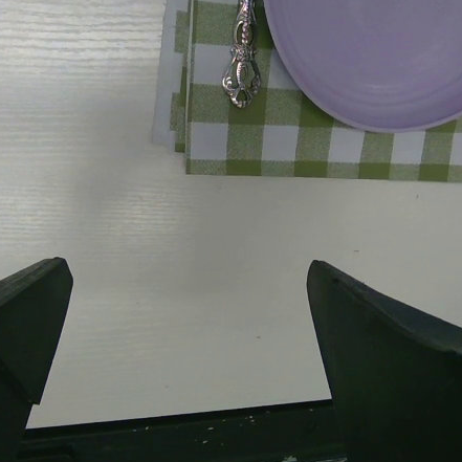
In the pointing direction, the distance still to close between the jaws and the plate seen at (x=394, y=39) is 18 cm.
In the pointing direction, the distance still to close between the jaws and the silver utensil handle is 16 cm.
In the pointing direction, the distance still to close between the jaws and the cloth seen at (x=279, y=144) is 14 cm.
